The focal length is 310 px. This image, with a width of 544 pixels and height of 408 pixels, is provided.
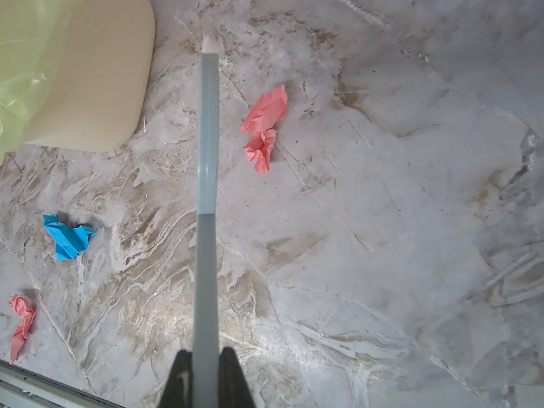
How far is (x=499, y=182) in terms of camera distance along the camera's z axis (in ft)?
0.93

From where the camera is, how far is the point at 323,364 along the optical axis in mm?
308

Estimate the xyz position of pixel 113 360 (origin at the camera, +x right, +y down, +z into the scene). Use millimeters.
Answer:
(-186, 173, 346)

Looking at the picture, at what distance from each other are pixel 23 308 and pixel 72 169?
0.18m

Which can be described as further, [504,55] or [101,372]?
[101,372]

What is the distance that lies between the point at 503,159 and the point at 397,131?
75mm

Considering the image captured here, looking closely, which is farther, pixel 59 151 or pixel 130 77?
pixel 59 151

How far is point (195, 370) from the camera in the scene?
81 millimetres

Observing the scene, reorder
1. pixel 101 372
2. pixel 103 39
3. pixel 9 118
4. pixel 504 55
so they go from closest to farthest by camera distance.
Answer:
pixel 9 118 → pixel 103 39 → pixel 504 55 → pixel 101 372

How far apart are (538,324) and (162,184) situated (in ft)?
1.09

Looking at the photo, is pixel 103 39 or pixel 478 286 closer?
pixel 103 39

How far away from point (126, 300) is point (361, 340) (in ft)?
0.81

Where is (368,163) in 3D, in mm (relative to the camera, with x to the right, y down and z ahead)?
(80, -34, 298)

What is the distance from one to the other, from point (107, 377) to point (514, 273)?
40.5cm

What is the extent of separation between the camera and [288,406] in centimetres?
31.4

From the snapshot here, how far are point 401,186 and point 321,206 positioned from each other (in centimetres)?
6.6

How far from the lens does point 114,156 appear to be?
34.1 centimetres

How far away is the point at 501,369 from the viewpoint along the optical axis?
28.7 cm

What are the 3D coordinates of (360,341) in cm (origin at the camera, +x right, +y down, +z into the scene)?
(7.3, 11.2, 30.2)

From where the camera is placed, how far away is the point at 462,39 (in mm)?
286

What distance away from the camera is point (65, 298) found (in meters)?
0.36

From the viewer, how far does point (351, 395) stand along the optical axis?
1.001 ft

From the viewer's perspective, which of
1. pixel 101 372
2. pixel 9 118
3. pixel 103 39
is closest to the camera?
pixel 9 118
